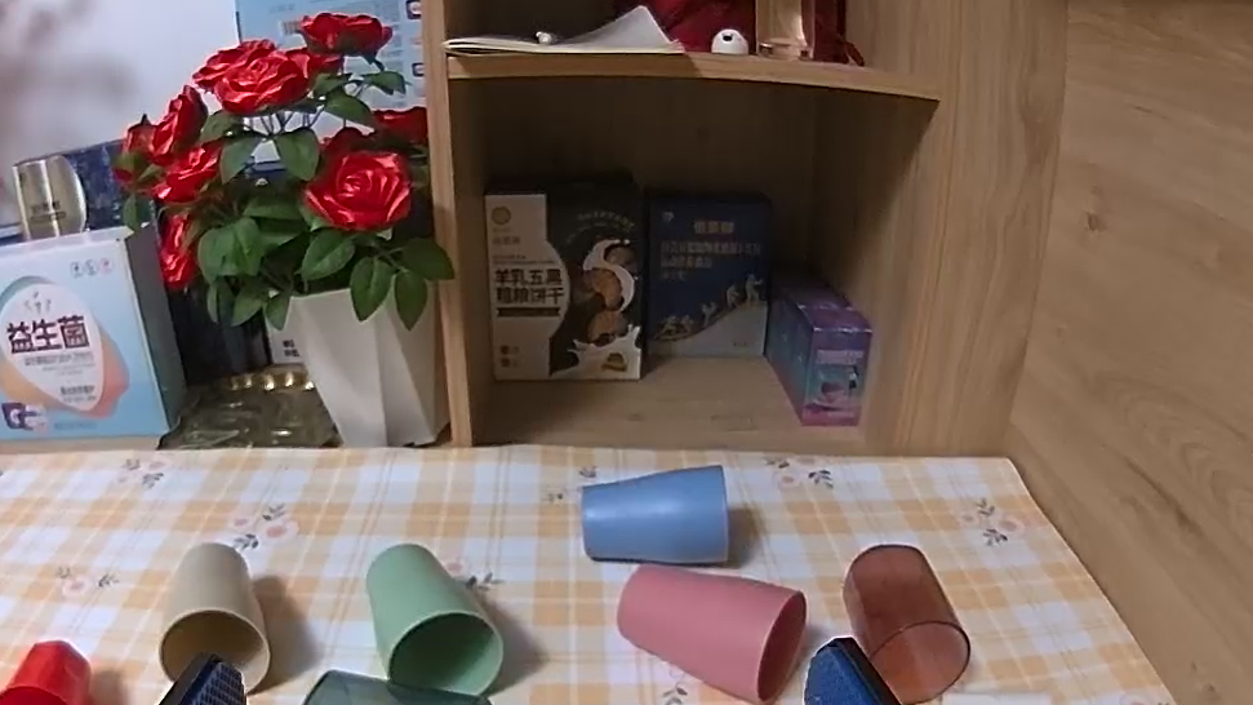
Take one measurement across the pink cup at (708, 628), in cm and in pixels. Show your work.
Actual span ≈ 6.4 cm
Edge pixels: (696, 676), (722, 574)
Span in the image = √((722 - 696)² + (676 - 574)²) = 105 px
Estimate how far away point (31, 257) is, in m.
0.76
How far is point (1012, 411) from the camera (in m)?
0.69
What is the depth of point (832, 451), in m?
0.78
